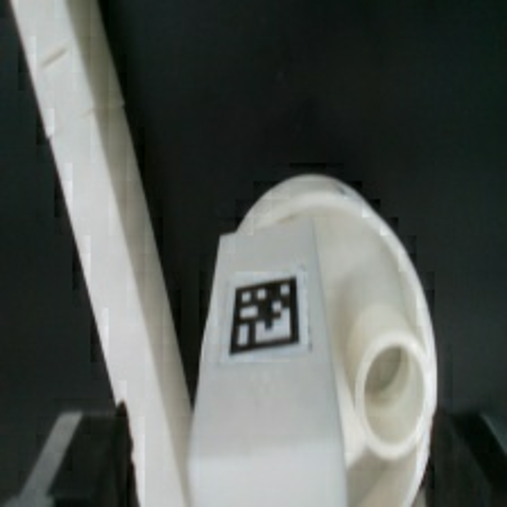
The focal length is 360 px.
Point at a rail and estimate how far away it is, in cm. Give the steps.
Pixel: (102, 250)
Opposite edges: (81, 258), (153, 239)
Span in the image = sqrt((153 - 81)**2 + (258 - 239)**2) = 74 px
Real span ~ 3.3 cm
Depth = focal length * real span / span in the image = 360 * 3.3 / 74 = 16.1 cm
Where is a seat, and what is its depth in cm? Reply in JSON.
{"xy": [306, 272], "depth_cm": 11.4}
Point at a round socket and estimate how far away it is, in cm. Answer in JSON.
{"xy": [390, 385], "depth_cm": 17.0}
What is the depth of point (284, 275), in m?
0.115
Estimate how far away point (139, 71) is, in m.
0.170
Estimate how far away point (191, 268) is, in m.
0.181
